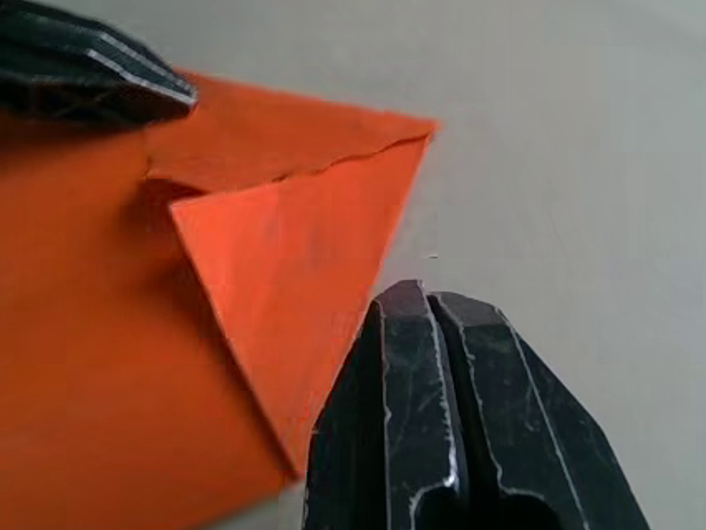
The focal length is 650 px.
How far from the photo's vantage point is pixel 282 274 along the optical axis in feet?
0.51

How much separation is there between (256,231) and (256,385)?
0.04m

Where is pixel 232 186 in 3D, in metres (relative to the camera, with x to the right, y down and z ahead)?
(-0.031, -0.020, 0.169)

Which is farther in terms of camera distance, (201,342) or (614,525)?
(201,342)

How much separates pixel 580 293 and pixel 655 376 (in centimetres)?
2.4

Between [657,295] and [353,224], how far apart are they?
0.07 meters

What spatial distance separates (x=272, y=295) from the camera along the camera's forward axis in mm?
153

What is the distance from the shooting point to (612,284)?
0.15 m

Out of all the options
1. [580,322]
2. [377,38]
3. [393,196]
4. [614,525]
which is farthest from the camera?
[377,38]

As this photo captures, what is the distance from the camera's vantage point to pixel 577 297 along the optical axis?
148mm

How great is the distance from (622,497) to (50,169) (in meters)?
0.17

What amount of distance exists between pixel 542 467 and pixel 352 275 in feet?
0.32

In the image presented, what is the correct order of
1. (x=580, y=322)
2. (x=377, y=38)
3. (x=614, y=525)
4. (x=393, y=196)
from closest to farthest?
(x=614, y=525), (x=580, y=322), (x=393, y=196), (x=377, y=38)

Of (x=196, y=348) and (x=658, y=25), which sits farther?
(x=658, y=25)

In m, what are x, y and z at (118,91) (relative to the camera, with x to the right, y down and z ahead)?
(-0.063, -0.047, 0.174)

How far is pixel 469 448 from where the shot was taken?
64 millimetres

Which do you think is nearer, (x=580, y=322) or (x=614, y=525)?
(x=614, y=525)

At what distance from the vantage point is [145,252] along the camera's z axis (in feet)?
0.55

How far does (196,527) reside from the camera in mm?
131

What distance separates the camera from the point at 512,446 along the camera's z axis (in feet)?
0.21

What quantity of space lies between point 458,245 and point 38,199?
0.12m

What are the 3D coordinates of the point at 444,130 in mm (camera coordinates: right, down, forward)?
(25, -37, 177)

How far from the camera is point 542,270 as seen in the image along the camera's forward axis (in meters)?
0.15
